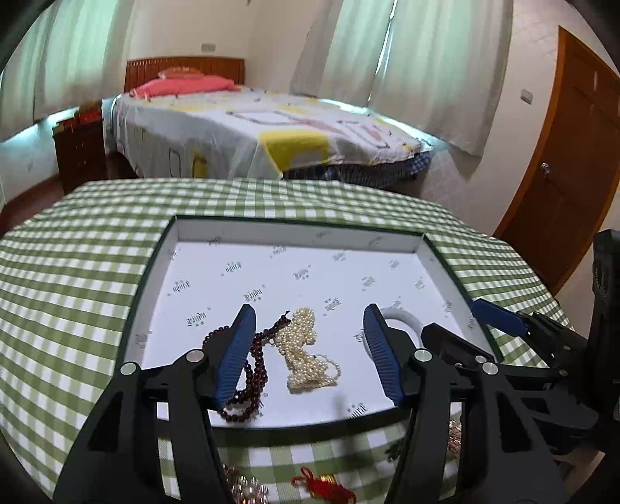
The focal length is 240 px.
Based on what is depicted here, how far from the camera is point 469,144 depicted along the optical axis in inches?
46.85

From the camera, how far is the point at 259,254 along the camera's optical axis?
0.266 metres

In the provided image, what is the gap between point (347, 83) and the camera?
1.493 m

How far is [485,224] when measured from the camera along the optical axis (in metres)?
1.393

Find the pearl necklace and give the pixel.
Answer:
[303, 354]

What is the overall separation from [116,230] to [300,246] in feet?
0.840

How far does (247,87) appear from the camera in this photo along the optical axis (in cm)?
221.0

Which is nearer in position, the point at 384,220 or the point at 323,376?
the point at 323,376

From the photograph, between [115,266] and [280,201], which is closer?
[115,266]

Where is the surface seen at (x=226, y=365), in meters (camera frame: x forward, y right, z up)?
(0.075, -0.030, -0.042)

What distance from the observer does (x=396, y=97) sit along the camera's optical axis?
53.38 inches

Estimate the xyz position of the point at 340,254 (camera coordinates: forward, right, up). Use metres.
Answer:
(0.295, 0.037, -0.006)

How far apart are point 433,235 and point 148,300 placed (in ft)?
1.407

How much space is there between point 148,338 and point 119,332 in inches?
1.32

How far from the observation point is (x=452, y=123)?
1.205 metres

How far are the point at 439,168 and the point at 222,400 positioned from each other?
180.2 cm

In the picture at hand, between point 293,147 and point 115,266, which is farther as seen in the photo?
point 293,147

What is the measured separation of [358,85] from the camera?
145.5 centimetres
